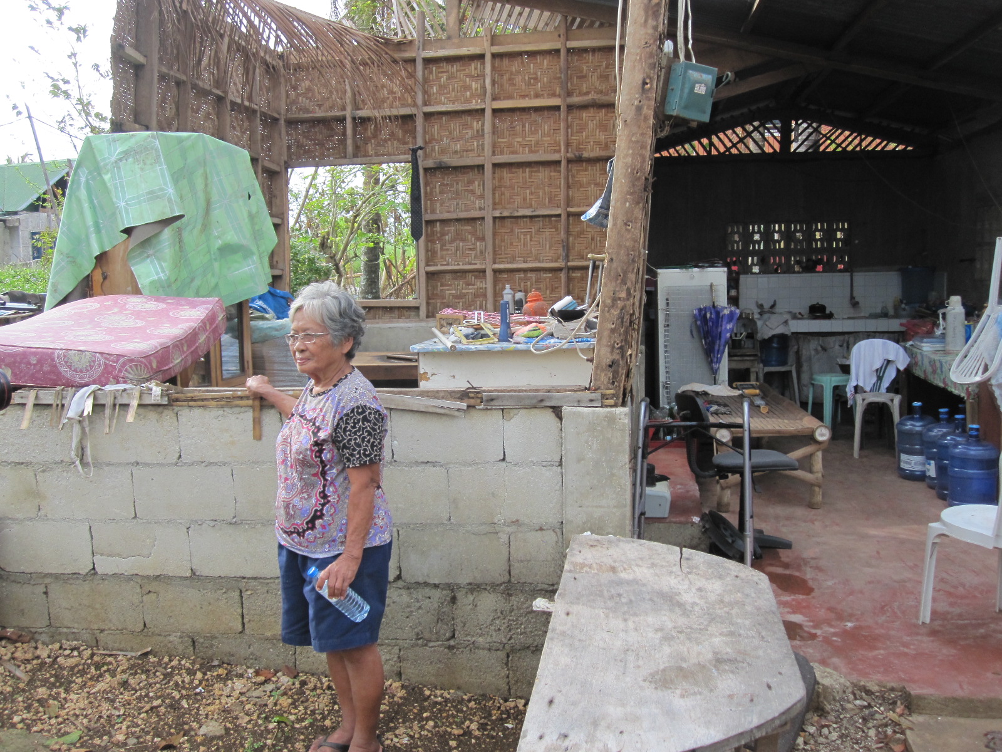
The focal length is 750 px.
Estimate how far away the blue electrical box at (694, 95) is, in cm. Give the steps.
Endpoints: (696, 63), (686, 119)
Real size ≈ 28.1 cm
Size in the image = √((696 − 686)² + (119 − 63)²) = 57 px
Distance = focal length × real size ÷ size in the image = 750 × 28.1 ÷ 57 = 369.7 cm
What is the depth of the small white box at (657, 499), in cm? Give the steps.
Endpoints: (658, 482), (658, 518)
Real size ≈ 23.3 cm
Size in the image = 518 − 482 = 36 px
Distance = focal length × real size ÷ size in the image = 750 × 23.3 ÷ 36 = 485.4 cm
